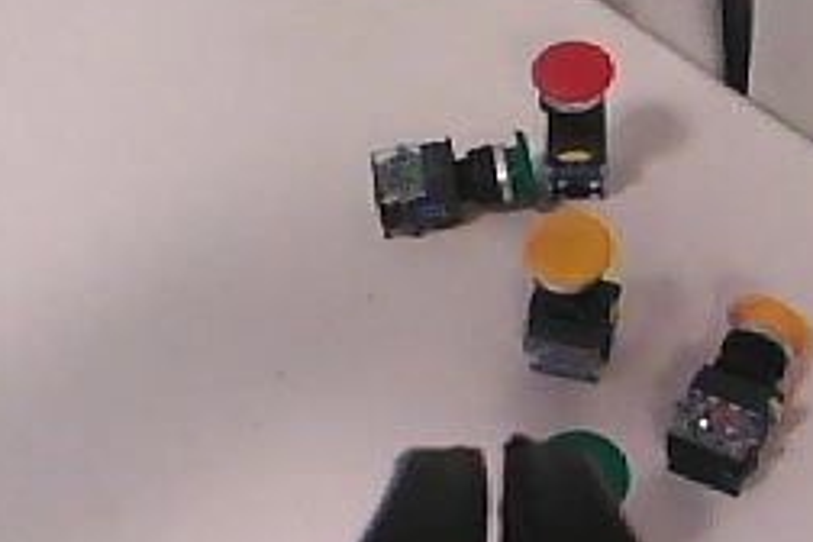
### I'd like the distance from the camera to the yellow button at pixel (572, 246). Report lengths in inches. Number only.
26.3

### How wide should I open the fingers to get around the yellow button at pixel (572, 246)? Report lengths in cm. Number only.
3.6

